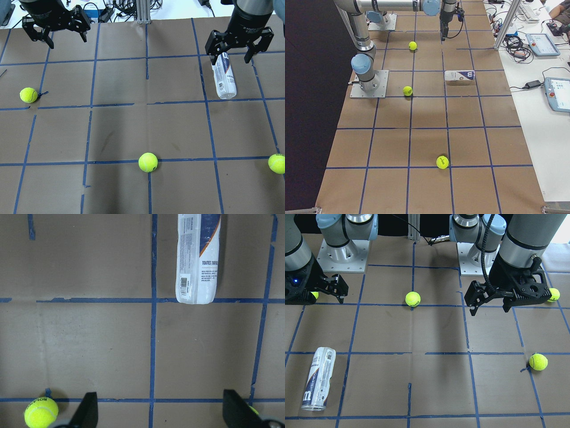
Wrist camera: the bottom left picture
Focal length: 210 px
### Need the vertical delta between the gripper's pointing axis and the tube located at 198,258 in gripper coordinates.
[a] down: 14.6 centimeters [b] up: 14.6 centimeters
b

### Depth of the tube located at 198,258 from the viewer?
[a] 63.6 centimeters [b] 19.2 centimeters [c] 34.9 centimeters
c

### State whether the tube located at 198,258 appears left or right of the gripper.
[a] right [b] left
a

